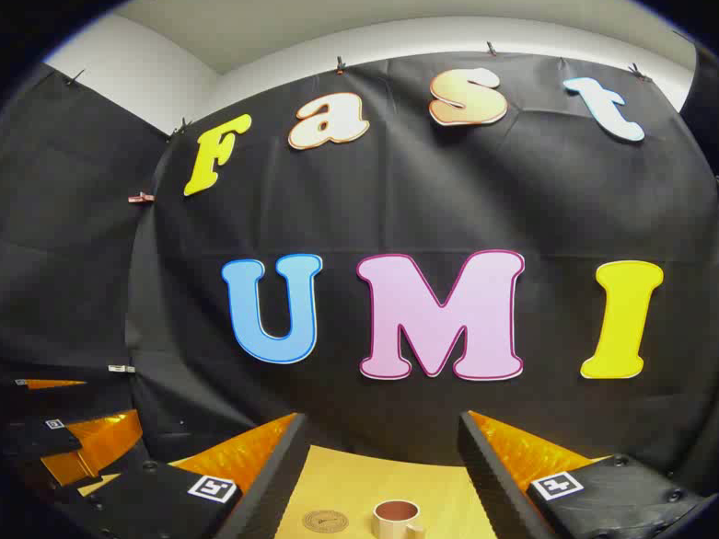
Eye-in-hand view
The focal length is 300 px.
Along the viewing direction, how far away is pixel (545, 424)? Round it.
49 cm
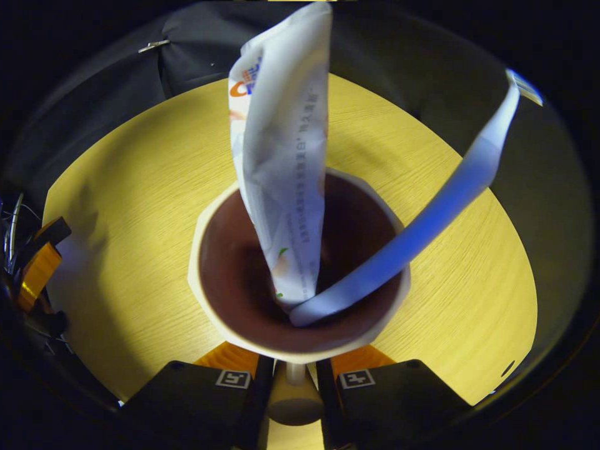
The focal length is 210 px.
Along the viewing direction, how far away is pixel (195, 124)? Round it.
24 cm
